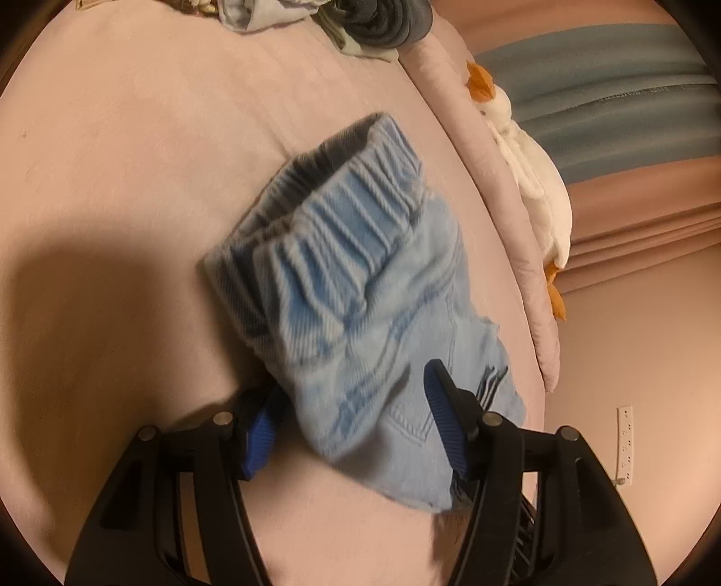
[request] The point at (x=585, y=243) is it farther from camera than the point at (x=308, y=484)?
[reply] Yes.
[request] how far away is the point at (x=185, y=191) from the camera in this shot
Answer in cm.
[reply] 8.6
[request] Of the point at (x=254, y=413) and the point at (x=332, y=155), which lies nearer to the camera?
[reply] point at (x=254, y=413)
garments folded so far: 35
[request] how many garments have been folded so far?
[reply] 35 garments
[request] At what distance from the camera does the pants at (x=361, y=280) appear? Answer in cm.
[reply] 10.3
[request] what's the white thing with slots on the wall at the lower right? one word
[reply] Outlet
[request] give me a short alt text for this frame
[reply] Gripper over light blue denim on a pink surface
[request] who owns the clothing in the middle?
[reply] Can't tell who owns it from the photo.
